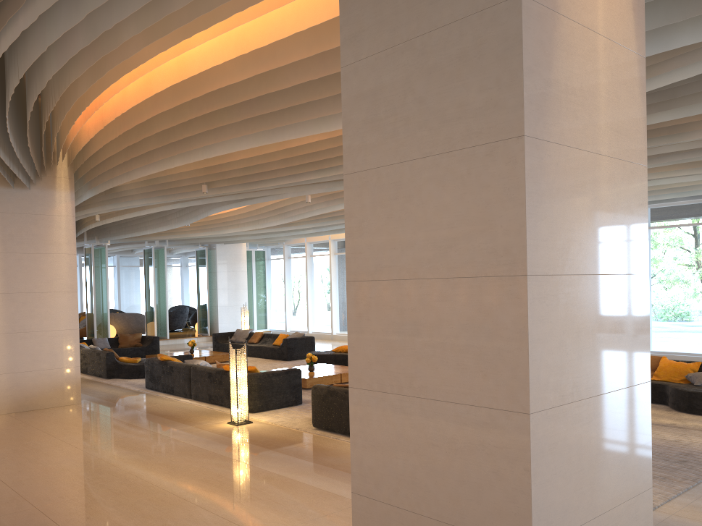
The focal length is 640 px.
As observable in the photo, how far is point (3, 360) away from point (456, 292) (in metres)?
9.23

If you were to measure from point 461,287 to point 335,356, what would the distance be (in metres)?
11.5

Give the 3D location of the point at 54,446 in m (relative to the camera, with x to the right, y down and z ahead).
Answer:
(-3.59, 2.22, 7.84)

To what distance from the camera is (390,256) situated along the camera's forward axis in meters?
3.51

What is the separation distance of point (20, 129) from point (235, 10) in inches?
205

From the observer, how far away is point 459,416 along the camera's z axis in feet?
10.3

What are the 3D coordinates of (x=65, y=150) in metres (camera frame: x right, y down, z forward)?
(-4.39, -1.72, 10.23)

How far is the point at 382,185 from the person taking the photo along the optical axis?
11.7ft

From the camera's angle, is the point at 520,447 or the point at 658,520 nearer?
the point at 520,447

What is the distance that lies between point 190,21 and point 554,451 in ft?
13.0

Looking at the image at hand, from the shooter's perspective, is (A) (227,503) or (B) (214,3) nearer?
(B) (214,3)

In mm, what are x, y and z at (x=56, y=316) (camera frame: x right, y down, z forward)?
(-4795, 881, 10657)

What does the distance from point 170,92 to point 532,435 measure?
5792mm

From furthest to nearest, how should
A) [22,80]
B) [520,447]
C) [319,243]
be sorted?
[319,243] → [22,80] → [520,447]

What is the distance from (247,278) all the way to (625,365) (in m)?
22.0

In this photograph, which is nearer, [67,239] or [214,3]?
[214,3]

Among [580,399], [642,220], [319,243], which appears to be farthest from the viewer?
[319,243]

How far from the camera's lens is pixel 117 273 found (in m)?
28.6

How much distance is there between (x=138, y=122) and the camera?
25.6ft

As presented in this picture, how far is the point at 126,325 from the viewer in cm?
2405

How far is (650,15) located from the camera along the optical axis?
447 centimetres

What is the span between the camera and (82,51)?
577cm

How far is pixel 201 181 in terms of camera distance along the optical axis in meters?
11.1
